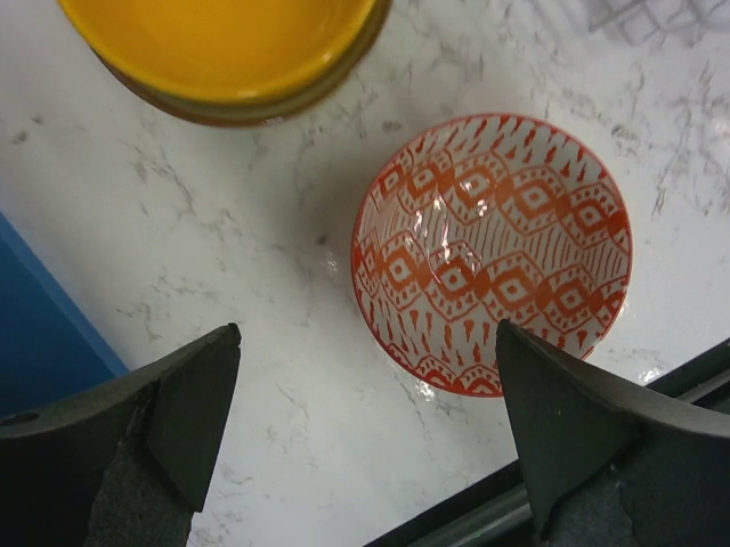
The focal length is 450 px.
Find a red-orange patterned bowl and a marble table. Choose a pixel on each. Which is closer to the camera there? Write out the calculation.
Red-orange patterned bowl: at (491, 252), depth ≈ 22.8 cm
Marble table: at (229, 262), depth ≈ 26.1 cm
Depths: 22.8 < 26.1
Answer: red-orange patterned bowl
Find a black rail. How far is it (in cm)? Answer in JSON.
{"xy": [456, 519], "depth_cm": 29.8}
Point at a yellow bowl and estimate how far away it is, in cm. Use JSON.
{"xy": [218, 47], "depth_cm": 17.0}
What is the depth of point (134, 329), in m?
0.270
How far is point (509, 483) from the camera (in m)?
0.292
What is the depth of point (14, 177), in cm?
25.2
